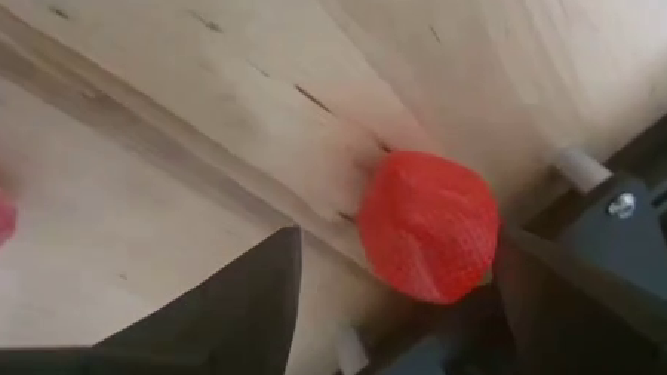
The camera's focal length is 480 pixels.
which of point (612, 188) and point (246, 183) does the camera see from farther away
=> point (612, 188)
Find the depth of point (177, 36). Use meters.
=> 0.102
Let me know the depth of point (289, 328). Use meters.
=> 0.095
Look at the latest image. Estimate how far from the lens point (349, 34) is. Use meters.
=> 0.115
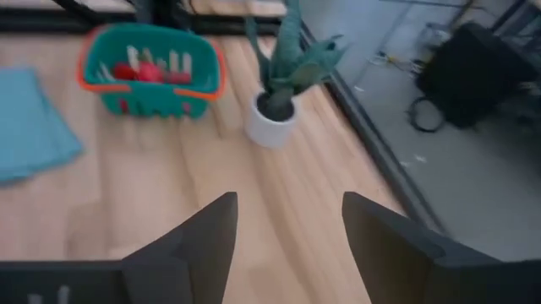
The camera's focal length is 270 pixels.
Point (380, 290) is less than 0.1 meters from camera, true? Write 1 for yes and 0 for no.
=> 1
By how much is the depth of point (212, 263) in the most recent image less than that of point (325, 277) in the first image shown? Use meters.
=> 0.097
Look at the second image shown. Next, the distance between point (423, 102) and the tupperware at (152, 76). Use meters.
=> 2.324
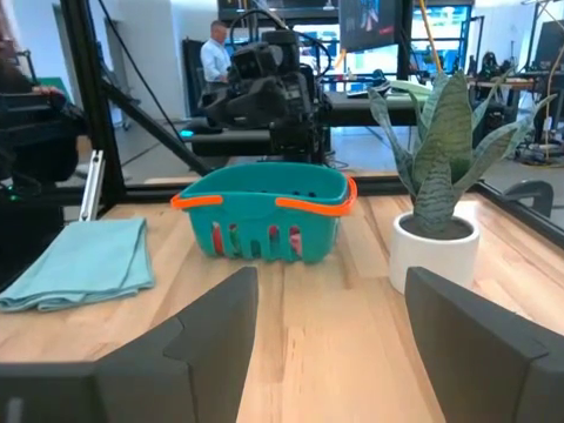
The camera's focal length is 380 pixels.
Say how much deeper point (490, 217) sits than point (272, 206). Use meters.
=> 0.163
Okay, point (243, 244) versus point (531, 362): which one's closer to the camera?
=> point (531, 362)
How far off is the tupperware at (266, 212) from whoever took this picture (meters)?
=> 0.467
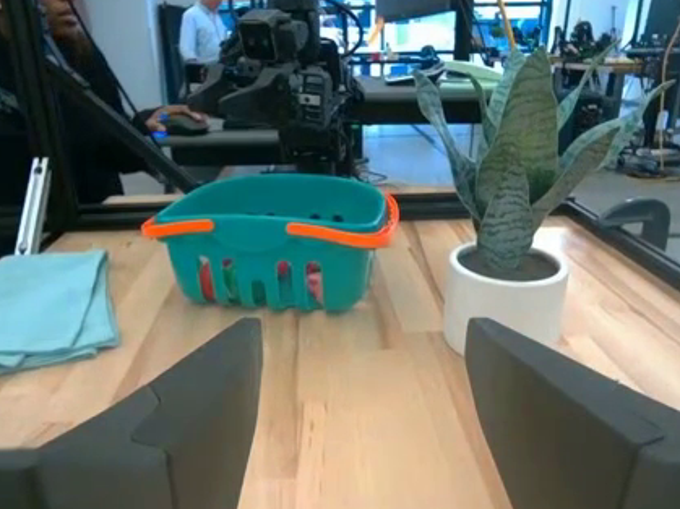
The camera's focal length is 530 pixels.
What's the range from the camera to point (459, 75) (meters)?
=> 1.059
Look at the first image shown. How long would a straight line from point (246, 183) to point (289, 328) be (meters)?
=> 0.050
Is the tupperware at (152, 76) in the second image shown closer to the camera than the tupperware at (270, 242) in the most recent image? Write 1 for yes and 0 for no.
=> 0
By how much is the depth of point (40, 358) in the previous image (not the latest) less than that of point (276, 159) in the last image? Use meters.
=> 0.708
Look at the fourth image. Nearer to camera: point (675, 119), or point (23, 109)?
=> point (23, 109)
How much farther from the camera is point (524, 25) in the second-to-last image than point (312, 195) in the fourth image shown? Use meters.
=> 3.608
